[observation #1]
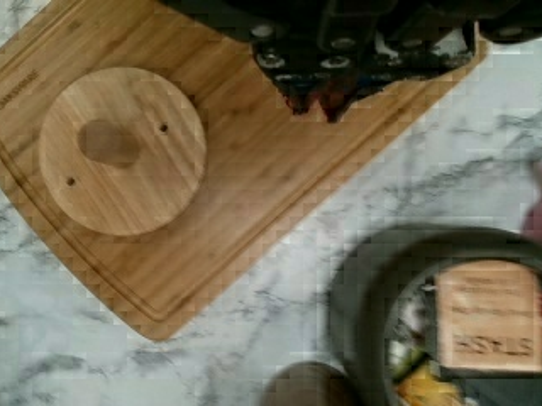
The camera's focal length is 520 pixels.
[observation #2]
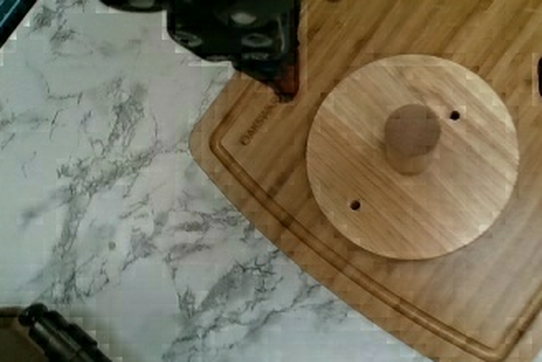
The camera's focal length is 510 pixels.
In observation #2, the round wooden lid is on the right.
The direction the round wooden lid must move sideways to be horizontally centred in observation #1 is right.
